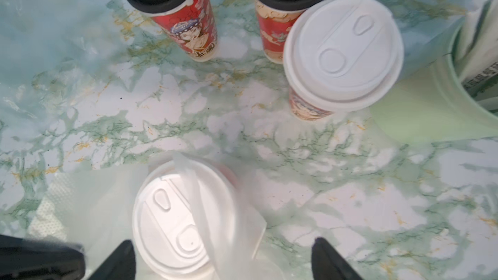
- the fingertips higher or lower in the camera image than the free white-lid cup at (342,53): lower
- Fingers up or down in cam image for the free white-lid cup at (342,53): up
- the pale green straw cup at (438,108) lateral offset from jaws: 20 cm right
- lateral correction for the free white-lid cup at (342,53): right
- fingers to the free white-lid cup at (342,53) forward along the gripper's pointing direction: 13 cm
